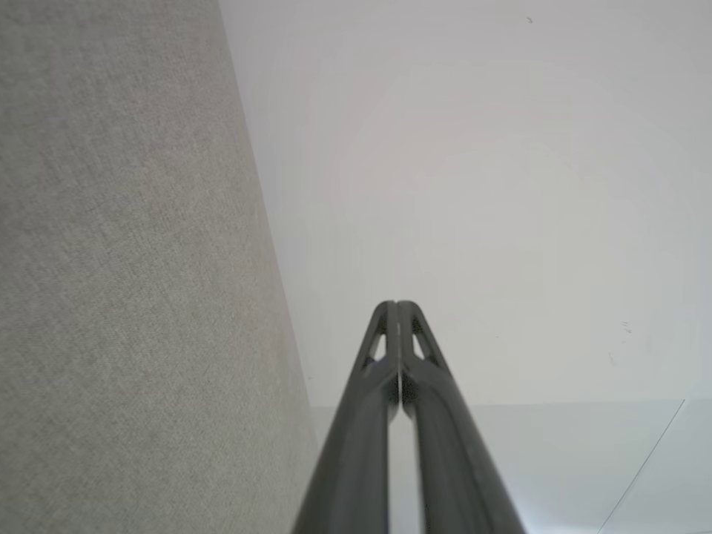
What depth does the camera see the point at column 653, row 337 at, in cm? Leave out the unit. 58.5
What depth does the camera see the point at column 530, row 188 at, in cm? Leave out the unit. 51.6
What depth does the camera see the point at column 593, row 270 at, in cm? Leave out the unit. 54.8
